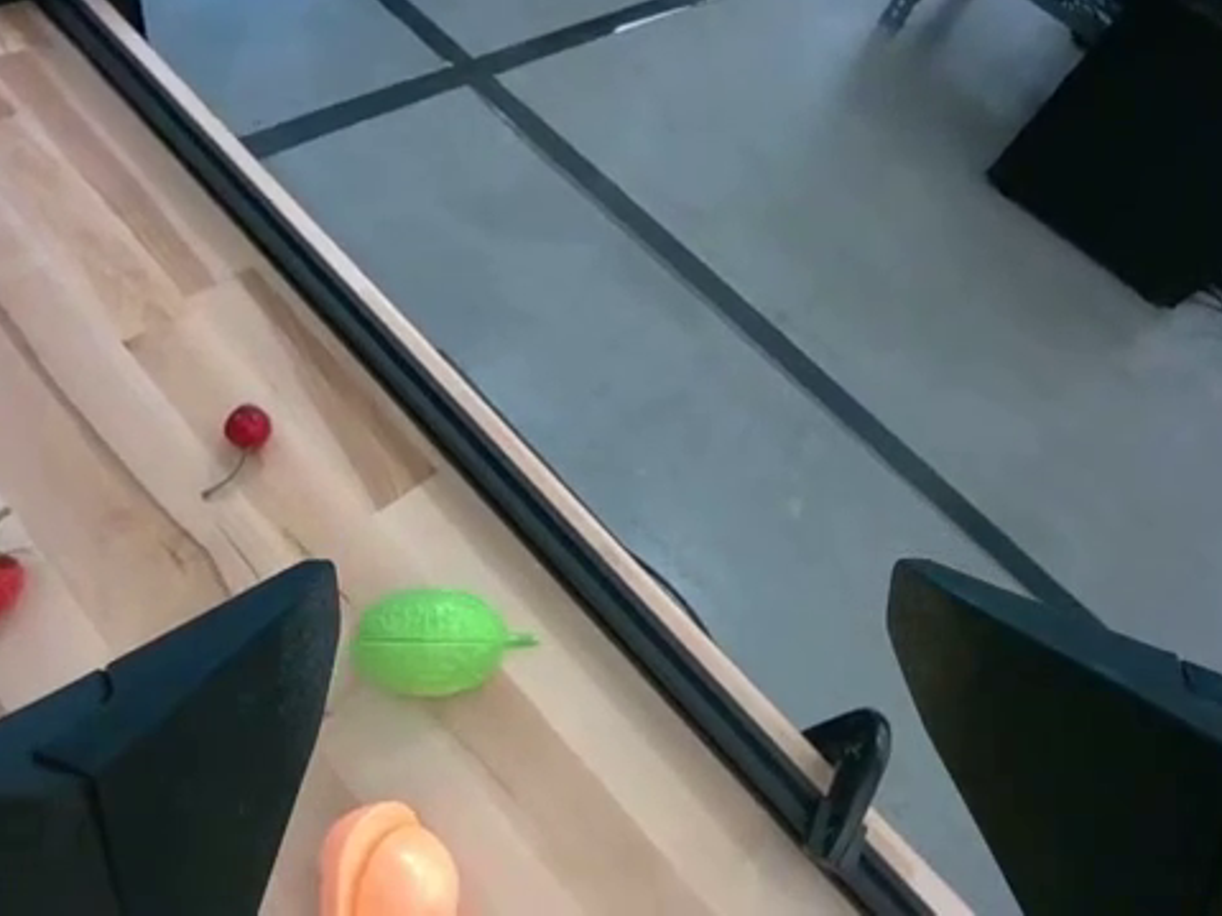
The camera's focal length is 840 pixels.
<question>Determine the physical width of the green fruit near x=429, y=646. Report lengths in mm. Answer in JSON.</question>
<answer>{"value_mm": 45}</answer>
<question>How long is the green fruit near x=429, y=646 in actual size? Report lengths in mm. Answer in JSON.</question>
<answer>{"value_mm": 84}</answer>
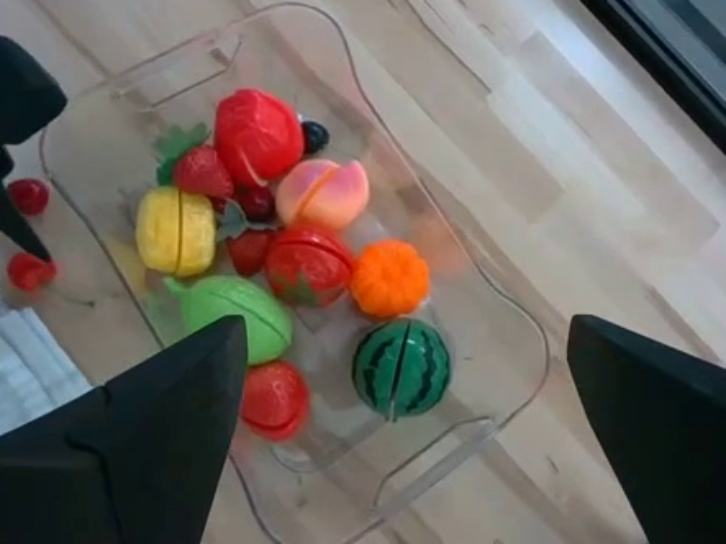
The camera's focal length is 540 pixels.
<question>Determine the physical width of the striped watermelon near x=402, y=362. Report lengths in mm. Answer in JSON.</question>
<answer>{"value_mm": 58}</answer>
